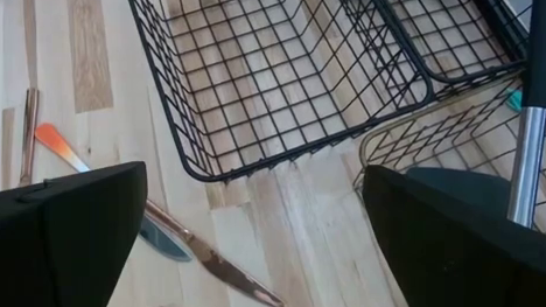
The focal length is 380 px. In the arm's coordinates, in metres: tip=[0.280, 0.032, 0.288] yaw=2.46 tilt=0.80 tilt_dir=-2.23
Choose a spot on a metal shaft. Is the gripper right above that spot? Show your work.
Metal shaft: at (525, 181)
Where the gripper would land: (238, 262)
Gap right in the image ~ 0.245 m
Gap up in the image ~ 0.058 m
Image right, in the arm's axes = (cos(yaw), sin(yaw)) = (cos(2.46), sin(2.46)) = (-0.777, 0.630)
Image up, in the arm's axes = (-sin(yaw), cos(yaw)) = (-0.630, -0.777)
Move = gap right * image right + gap up * image up = 0.245 * (-0.777, 0.630) + 0.058 * (-0.630, -0.777) = (-0.227, 0.109) m
Target = tip + move = (0.280, 0.032) + (-0.227, 0.109) = (0.053, 0.141) m
Distance to move = sqrt((-0.227)**2 + 0.109**2) = 0.252 m
Lined up (within 0.02 m)? 0.252 >= 0.02, so no
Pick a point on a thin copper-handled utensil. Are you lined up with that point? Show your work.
Thin copper-handled utensil: at (218, 266)
Where the gripper would land: (238, 262)
Gap right in the image ~ -0.020 m
Gap up in the image ~ -0.004 m
Image right, in the arm's axes = (cos(yaw), sin(yaw)) = (cos(2.46), sin(2.46)) = (-0.777, 0.630)
Image up, in the arm's axes = (-sin(yaw), cos(yaw)) = (-0.630, -0.777)
Move = gap right * image right + gap up * image up = -0.020 * (-0.777, 0.630) + (-0.004) * (-0.630, -0.777) = (0.018, -0.009) m
Target = tip + move = (0.280, 0.032) + (0.018, -0.009) = (0.298, 0.023) m
Distance to move = sqrt(0.018**2 + (-0.009)**2) = 0.02012 m
Lined up (within 0.02 m)? 0.02012 >= 0.02, so no
